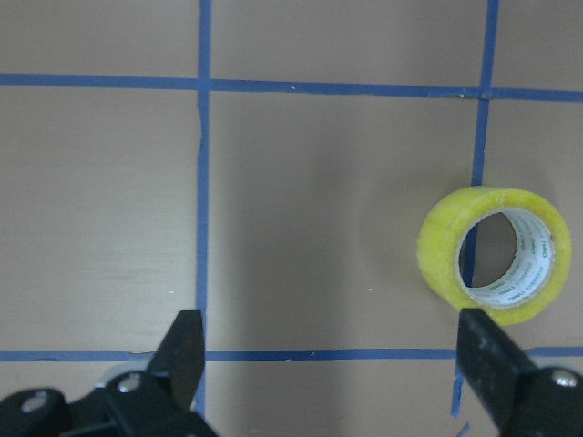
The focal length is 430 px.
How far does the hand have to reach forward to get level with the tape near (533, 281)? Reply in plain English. Approx. 19.3 cm.
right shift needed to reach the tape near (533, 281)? Yes
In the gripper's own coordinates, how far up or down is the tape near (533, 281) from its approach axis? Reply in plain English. It's 5.5 cm down.
